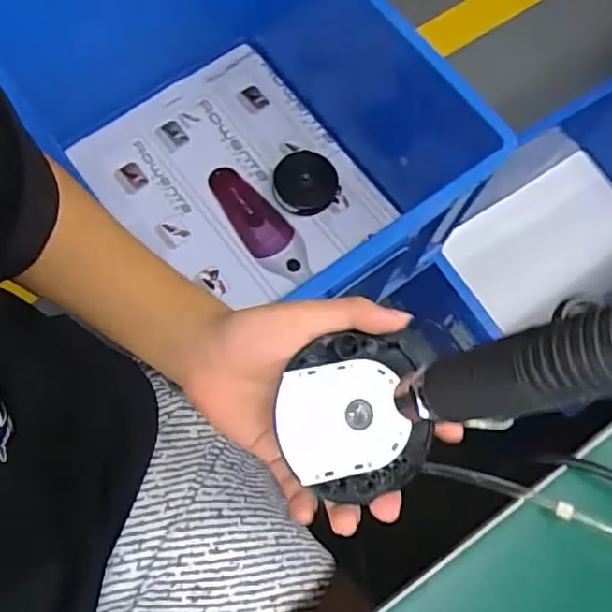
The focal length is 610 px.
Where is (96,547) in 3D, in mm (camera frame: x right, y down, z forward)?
(-174, 201, 494)

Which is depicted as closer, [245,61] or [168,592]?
[168,592]

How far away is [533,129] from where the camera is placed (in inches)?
40.53

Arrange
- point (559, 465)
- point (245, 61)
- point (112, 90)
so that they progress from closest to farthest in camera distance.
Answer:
point (559, 465) → point (245, 61) → point (112, 90)

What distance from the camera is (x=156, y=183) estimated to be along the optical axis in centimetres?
94.2

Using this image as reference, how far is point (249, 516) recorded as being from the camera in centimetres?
55.0

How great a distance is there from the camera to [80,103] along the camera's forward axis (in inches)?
48.98

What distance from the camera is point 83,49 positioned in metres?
1.156

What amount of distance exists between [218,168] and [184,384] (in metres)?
0.655

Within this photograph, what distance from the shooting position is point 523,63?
144.4 centimetres

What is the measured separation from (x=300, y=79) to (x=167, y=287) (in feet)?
2.488

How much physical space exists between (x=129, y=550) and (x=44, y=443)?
0.117m

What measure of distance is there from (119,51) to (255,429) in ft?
3.324

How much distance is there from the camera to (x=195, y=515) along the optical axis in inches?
20.66

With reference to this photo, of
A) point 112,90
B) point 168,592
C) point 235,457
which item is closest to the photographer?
point 168,592

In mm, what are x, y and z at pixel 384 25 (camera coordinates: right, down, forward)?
(102, -366, 809)

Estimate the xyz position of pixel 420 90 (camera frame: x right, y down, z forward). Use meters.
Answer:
(0.153, -0.288, 0.827)

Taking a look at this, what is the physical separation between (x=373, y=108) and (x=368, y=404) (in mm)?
708

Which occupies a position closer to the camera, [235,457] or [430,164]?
[235,457]

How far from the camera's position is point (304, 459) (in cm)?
32.3

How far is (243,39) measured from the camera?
3.356ft

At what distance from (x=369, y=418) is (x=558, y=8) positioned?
1.406m
